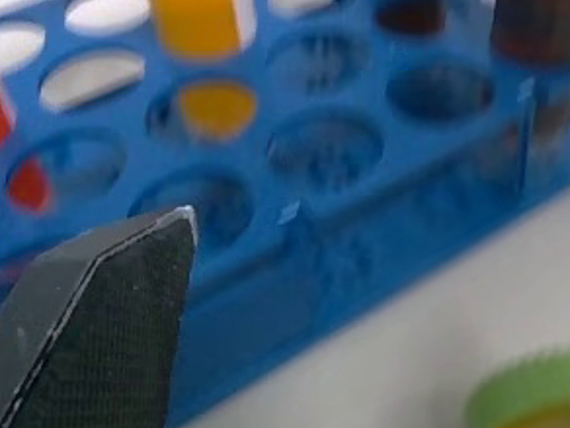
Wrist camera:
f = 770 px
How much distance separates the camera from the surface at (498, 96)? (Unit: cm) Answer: It's roughly 19.1cm from the lens.
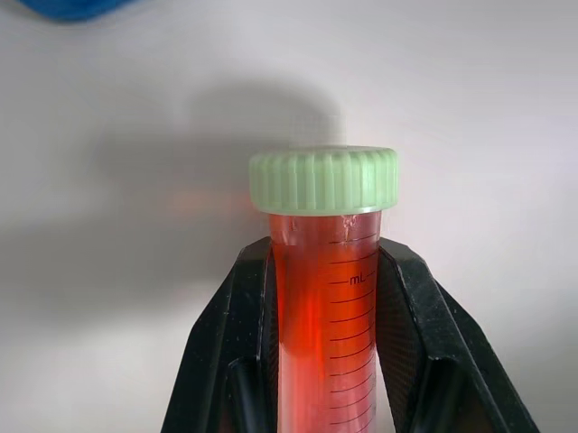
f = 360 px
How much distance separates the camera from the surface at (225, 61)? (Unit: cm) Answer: It's roughly 9.8cm from the lens.
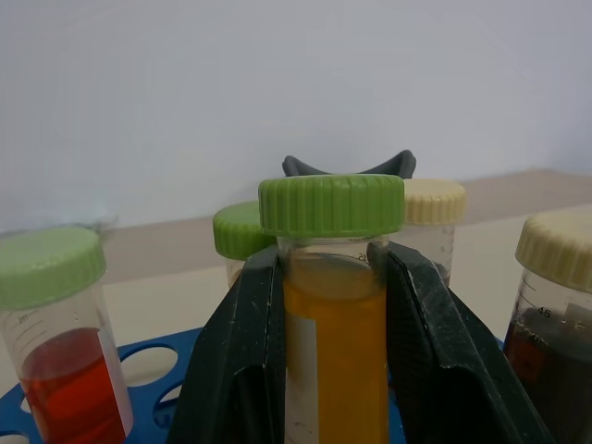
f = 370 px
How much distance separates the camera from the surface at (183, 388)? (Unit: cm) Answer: It's roughly 6.1cm from the lens.
